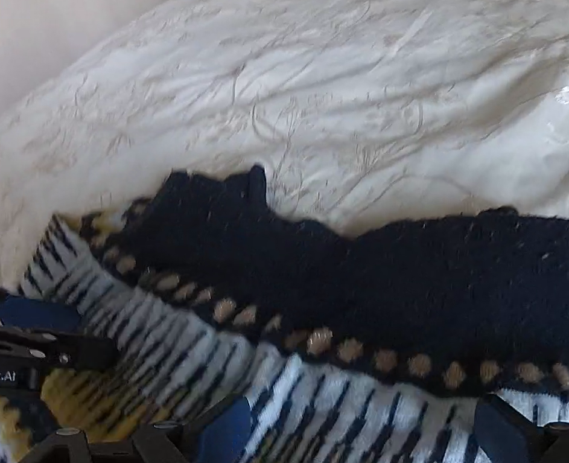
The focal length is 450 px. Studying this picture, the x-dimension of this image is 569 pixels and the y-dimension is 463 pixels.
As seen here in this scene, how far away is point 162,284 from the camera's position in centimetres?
24.2

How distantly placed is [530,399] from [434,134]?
190mm

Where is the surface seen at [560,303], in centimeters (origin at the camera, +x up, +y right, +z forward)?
(-2.6, 11.0, 15.4)

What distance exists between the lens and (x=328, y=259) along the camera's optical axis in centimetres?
23.0

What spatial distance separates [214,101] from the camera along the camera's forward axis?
1.315 ft

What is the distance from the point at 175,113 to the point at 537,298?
0.350 metres

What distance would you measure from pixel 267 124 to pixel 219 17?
0.361 metres

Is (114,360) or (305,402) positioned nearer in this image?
(305,402)

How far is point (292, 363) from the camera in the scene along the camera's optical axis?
0.181 m

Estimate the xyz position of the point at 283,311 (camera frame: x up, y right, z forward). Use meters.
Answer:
(-0.038, -0.001, 0.211)

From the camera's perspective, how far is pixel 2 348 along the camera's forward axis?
6.33 inches

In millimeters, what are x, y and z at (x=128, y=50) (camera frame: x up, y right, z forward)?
(277, -243, 615)

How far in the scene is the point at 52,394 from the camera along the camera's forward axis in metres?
0.212

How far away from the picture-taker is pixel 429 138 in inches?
10.86

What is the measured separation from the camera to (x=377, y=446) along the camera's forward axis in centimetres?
14.8

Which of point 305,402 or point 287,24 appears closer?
point 305,402

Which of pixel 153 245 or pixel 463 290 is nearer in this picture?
pixel 463 290

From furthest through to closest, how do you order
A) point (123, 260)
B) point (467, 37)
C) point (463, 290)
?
point (467, 37), point (123, 260), point (463, 290)

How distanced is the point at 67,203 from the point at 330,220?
24.3 centimetres

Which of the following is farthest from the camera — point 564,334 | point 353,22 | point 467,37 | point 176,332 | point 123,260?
point 353,22

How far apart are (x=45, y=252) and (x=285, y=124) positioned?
0.200 meters

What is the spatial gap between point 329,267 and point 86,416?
0.478ft

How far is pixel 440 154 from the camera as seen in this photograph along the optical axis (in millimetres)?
260
